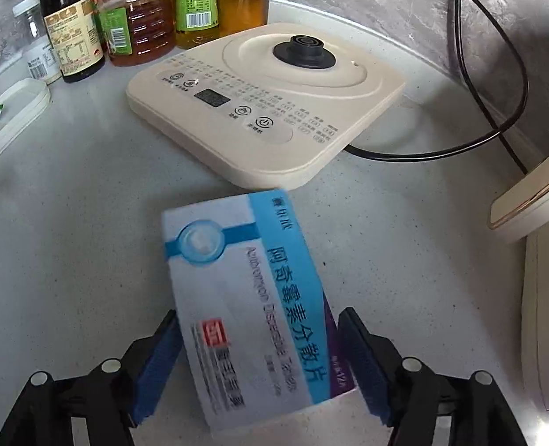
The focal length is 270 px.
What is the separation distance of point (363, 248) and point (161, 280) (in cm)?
11.5

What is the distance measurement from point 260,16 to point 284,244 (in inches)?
10.96

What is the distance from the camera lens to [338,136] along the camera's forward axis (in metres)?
0.158

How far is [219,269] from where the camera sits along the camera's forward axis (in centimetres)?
11.3

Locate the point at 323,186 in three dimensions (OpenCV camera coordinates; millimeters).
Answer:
(32, -24, 173)

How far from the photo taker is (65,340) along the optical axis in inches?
4.14

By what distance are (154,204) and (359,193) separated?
0.131m

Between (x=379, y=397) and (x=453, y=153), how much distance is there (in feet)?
0.567

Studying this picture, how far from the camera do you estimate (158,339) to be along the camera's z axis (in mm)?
86

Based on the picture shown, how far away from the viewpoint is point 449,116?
0.234m

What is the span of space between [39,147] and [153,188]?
0.484 feet

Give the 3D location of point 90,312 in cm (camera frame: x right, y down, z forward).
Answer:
(-9.9, 4.7, 11.6)

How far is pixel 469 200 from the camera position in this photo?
18.9cm

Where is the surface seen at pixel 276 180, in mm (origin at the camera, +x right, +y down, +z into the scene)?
(1, -22, 140)

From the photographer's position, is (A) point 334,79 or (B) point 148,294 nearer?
(B) point 148,294

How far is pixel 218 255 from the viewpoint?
116mm

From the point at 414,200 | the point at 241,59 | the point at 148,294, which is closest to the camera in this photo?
the point at 148,294

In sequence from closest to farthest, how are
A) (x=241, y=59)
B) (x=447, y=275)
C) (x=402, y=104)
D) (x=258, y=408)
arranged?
1. (x=258, y=408)
2. (x=447, y=275)
3. (x=241, y=59)
4. (x=402, y=104)

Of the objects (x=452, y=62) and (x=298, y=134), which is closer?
(x=298, y=134)

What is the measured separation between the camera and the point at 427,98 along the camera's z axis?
0.786 feet

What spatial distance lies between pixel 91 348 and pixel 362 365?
130 millimetres

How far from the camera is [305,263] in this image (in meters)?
0.120

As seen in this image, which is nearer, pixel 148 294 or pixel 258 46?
pixel 148 294
